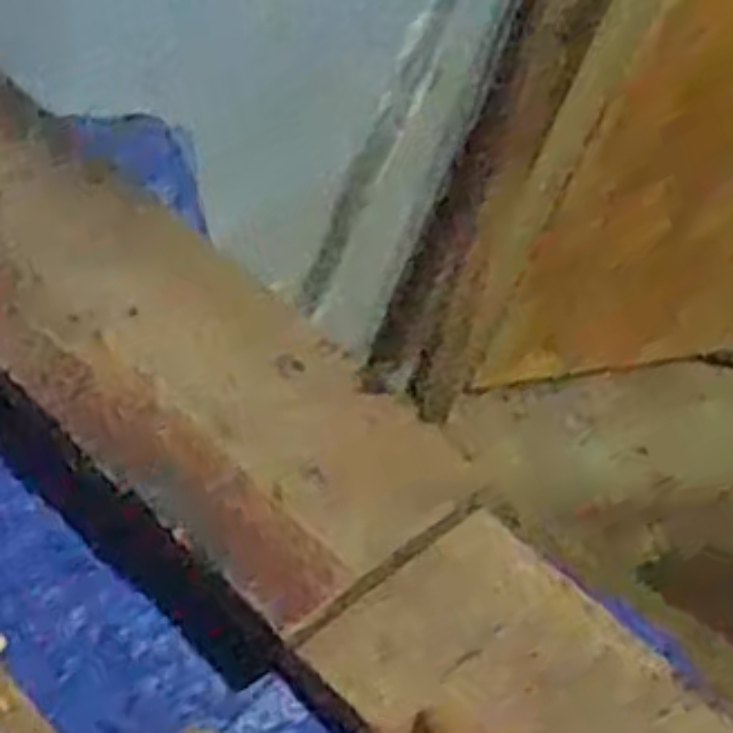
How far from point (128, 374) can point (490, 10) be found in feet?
3.041

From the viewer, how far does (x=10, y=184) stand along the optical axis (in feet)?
2.721

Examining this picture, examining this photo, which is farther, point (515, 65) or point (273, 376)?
point (515, 65)

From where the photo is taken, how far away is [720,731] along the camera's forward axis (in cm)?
67.1

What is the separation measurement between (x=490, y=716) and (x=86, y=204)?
0.418 metres

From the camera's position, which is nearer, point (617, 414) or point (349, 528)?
point (349, 528)

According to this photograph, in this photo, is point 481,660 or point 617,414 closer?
point 481,660

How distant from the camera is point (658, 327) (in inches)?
67.10

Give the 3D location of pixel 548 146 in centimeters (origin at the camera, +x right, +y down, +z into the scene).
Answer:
(23.0, -27.9, 166.9)

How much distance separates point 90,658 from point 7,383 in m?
0.160

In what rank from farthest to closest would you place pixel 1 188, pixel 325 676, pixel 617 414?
pixel 617 414 > pixel 1 188 > pixel 325 676

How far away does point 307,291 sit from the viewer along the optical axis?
1652 mm

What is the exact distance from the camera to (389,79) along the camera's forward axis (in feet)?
4.873

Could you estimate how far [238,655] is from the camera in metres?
0.654

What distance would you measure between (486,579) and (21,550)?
0.248 meters

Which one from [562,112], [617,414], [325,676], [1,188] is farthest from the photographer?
[617,414]

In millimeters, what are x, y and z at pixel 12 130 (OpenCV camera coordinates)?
(-240, -160, 872)

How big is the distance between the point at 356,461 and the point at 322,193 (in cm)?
92.0

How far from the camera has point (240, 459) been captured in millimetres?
702

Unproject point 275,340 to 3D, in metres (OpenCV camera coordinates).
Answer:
(-0.054, -0.015, 0.773)

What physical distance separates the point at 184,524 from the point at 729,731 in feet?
0.990

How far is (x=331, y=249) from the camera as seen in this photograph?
1658 millimetres

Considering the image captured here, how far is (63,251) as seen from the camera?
79.6 centimetres
